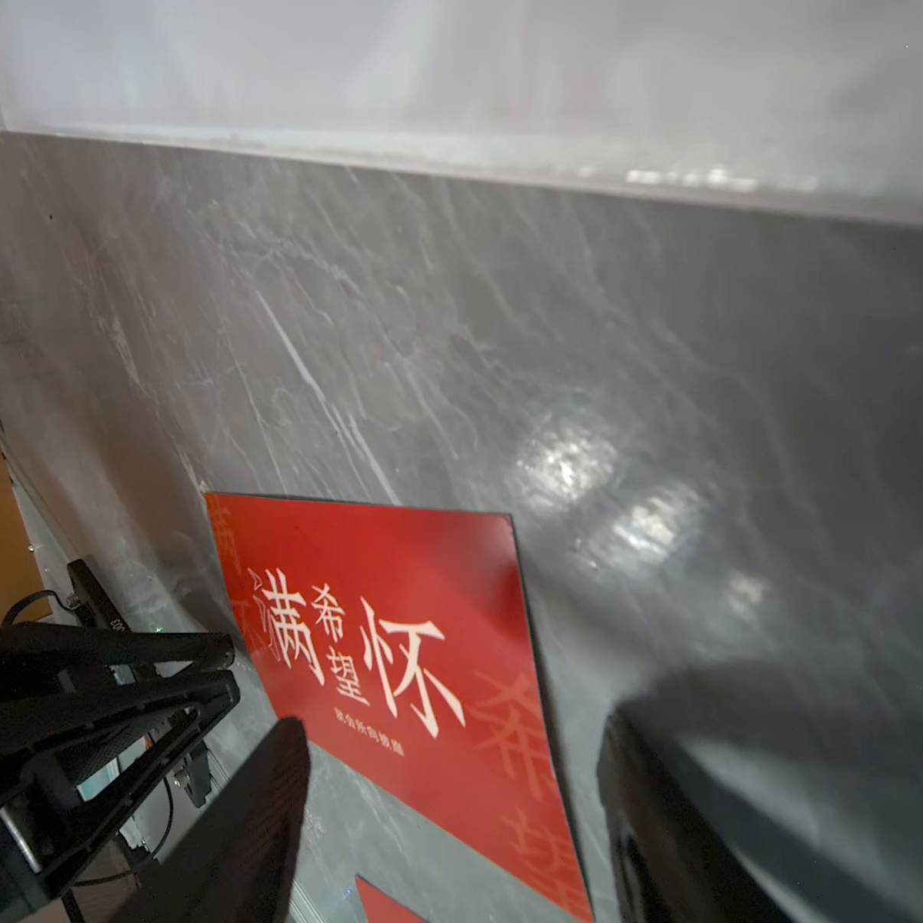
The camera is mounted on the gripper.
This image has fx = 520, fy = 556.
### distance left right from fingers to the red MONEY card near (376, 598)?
It's 0.021 m left.

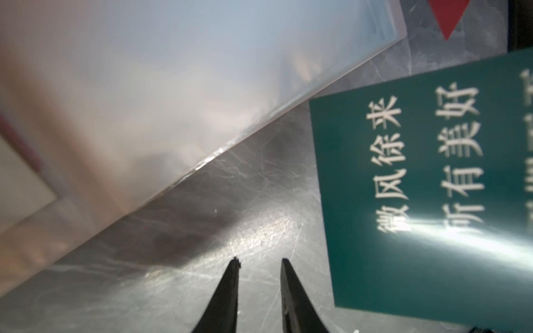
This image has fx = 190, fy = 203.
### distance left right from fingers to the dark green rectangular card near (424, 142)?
It's 0.060 m right.

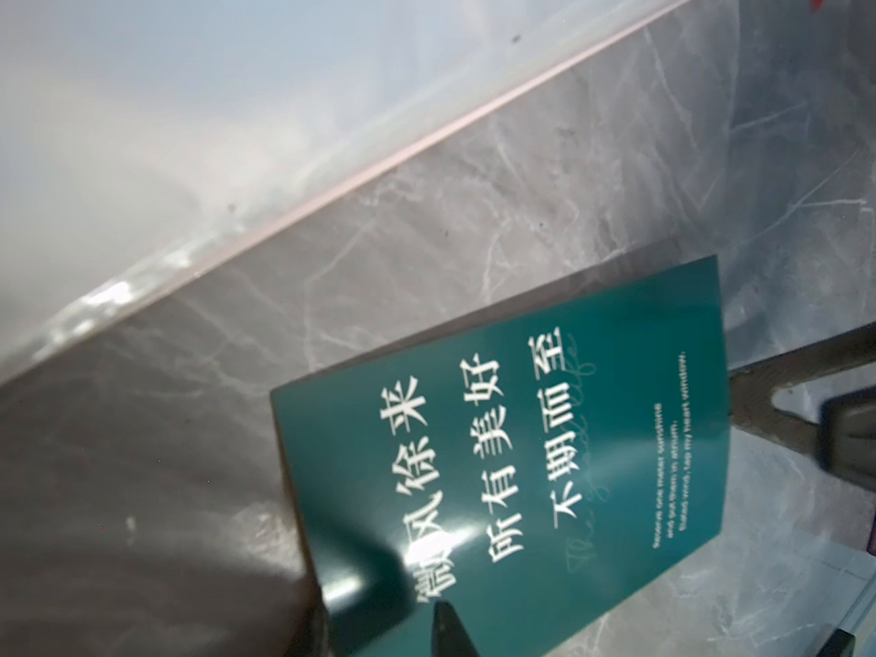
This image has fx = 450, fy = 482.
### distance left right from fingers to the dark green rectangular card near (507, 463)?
It's 0.031 m right.

